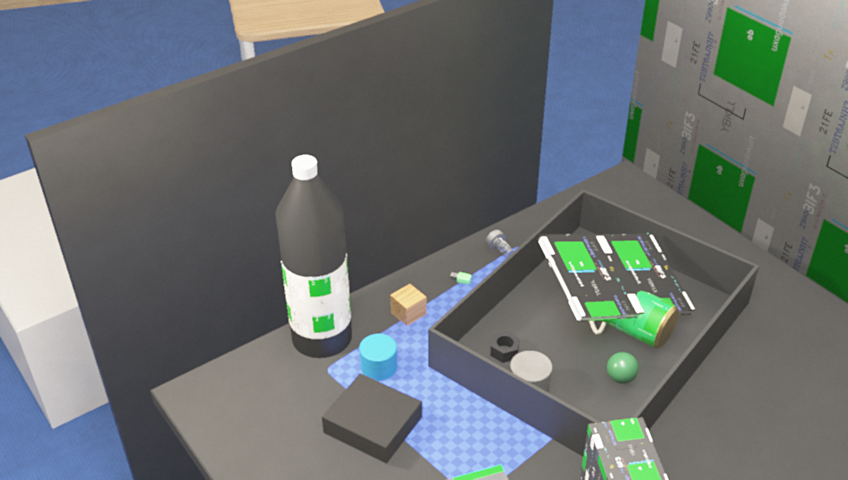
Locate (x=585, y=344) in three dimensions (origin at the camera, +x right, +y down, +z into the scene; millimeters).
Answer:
(232, 150, 1439)

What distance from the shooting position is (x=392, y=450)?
128.5 cm

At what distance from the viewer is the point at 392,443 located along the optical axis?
50.27 inches

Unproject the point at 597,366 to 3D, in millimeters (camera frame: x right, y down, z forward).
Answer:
(244, 178, 1407)

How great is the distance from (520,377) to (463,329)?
0.559 ft

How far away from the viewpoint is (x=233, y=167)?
1.577m

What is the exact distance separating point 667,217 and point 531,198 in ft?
1.544

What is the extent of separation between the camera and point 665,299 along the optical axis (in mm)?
1434

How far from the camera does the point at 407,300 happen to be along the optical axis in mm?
1462

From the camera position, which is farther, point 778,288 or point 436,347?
point 778,288

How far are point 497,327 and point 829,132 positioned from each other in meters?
0.544

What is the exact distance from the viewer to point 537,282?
154.1cm

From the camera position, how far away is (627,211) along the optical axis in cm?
156.0

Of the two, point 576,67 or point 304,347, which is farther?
point 576,67

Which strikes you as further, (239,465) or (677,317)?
(677,317)

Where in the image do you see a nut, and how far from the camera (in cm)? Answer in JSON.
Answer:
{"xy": [504, 341], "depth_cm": 143.3}

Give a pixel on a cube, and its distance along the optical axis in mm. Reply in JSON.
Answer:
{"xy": [408, 304], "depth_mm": 1455}

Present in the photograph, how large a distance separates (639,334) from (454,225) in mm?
653

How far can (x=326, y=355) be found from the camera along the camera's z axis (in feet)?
4.673
